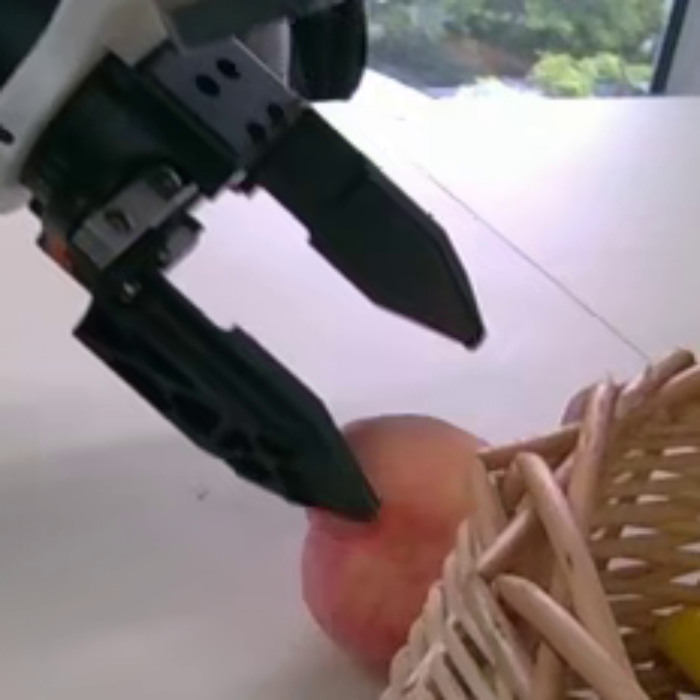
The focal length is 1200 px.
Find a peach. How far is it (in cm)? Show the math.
Position in the image: (372, 571)
Endpoints: (330, 639), (431, 416)
Span in the image = √((431 − 330)² + (639 − 416)²) = 245 px
Real span ≈ 5.8 cm
Distance = focal length × real span ÷ span in the image = 1200 × 5.8 ÷ 245 = 28.4 cm
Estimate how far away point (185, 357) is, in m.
0.263
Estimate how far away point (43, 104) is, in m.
0.242
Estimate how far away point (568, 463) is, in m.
0.197
